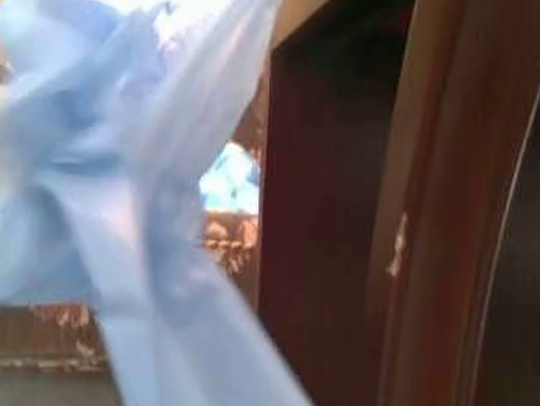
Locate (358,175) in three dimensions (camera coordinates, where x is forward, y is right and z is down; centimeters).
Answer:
(67.7, 11.5, -2.5)

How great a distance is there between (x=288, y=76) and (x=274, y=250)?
16.5 cm

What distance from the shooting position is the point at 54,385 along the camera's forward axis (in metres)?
0.928

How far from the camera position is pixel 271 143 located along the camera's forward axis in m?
0.654

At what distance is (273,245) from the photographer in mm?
655

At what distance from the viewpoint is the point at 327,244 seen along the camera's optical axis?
671mm

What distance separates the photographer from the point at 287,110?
2.115 ft

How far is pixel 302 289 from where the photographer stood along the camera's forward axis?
66.5cm

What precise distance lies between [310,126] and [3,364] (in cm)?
61.4

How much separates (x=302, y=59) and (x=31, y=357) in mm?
598

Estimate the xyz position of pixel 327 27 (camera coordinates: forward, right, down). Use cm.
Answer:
(54.0, 5.8, -13.5)

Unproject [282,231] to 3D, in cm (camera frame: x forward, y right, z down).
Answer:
(65.8, 1.5, 2.9)

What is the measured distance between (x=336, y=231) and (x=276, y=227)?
8.2 centimetres

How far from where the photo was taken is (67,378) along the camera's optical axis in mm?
933

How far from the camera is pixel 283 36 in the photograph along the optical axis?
0.607m

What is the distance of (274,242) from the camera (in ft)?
2.151
